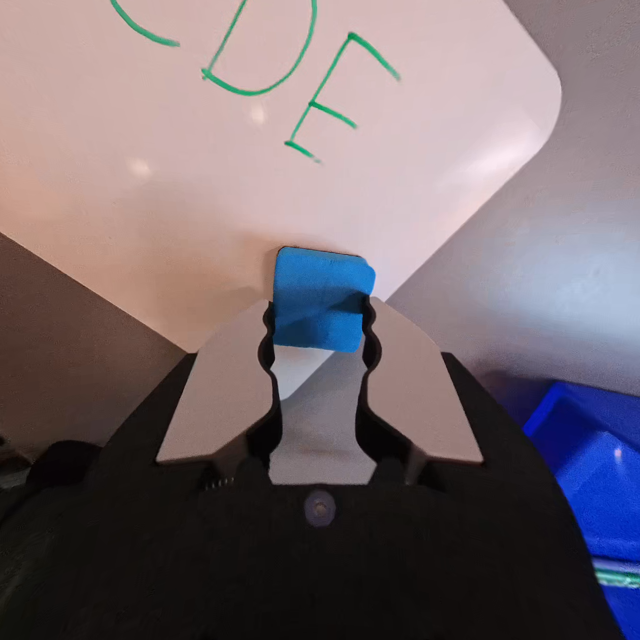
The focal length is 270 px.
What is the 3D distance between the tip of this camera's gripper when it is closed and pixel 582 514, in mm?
283

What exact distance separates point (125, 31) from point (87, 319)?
0.158 meters

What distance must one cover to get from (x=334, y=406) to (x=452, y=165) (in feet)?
0.528

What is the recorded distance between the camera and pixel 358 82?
0.118m

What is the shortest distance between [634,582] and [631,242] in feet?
0.958

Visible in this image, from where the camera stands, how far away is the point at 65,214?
0.152 metres

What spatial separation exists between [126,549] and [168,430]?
2.5 cm

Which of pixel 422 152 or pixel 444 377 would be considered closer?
pixel 444 377

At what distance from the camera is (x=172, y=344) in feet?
0.602

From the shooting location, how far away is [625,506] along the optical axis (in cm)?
21.2

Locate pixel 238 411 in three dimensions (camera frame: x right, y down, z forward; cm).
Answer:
(-2.2, 2.5, 7.2)

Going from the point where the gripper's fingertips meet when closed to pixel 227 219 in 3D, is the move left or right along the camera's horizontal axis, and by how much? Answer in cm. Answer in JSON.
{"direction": "left", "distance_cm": 5.0}

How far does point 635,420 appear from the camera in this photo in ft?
0.453

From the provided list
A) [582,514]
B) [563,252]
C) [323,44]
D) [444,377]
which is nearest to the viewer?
[444,377]

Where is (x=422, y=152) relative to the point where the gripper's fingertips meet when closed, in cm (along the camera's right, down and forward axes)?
(4.9, -7.1, -1.8)

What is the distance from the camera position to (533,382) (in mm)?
174

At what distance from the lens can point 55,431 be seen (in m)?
0.232

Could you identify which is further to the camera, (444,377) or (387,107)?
(387,107)

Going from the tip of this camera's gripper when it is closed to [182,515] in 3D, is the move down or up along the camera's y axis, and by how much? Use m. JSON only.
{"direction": "down", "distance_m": 0.043}

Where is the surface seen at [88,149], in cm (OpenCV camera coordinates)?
(-11.8, -8.7, 13.7)

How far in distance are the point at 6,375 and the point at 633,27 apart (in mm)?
411

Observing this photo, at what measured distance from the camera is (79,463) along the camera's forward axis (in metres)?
0.223

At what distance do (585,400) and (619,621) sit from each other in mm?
243

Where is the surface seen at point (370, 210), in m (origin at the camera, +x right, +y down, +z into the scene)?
(0.026, -0.057, 0.139)

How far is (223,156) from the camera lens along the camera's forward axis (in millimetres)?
134

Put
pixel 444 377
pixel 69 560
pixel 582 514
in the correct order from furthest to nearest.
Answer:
1. pixel 582 514
2. pixel 444 377
3. pixel 69 560
